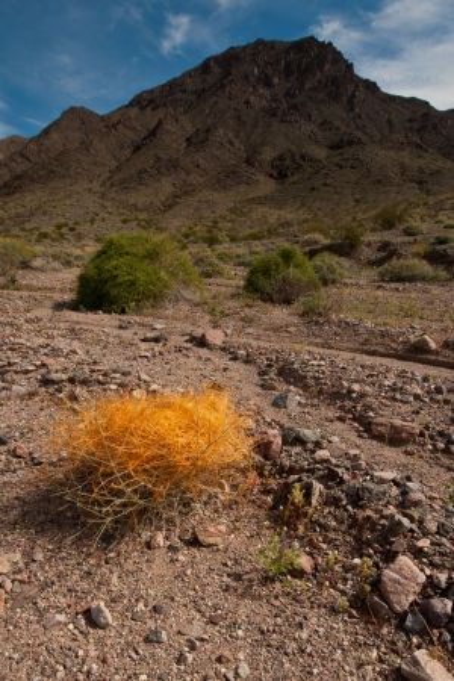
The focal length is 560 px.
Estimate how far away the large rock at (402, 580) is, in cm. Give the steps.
Edges: (384, 599), (419, 568)
Physical span ≈ 21.7 cm
Span in the image = √((419 - 384)² + (599 - 568)²) = 47 px
Depth = focal length · physical span / span in the image = 560 · 21.7 / 47 = 258.6 cm
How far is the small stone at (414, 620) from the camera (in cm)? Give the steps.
Edges: (415, 610), (415, 634)
Physical span ≈ 10.8 cm
Span in the image = 634 - 610 = 24 px
Depth = focal length · physical span / span in the image = 560 · 10.8 / 24 = 252.0 cm
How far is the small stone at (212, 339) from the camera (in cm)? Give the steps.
Edges: (199, 338), (225, 338)
Physical span ≈ 33.7 cm
Span in the image = 225 - 199 = 26 px
Depth = focal length · physical span / span in the image = 560 · 33.7 / 26 = 725.8 cm
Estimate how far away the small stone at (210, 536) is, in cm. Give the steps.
Edges: (192, 536), (227, 536)
Physical span ≈ 18.8 cm
Span in the image = 227 - 192 = 35 px
Depth = focal length · physical span / span in the image = 560 · 18.8 / 35 = 300.8 cm
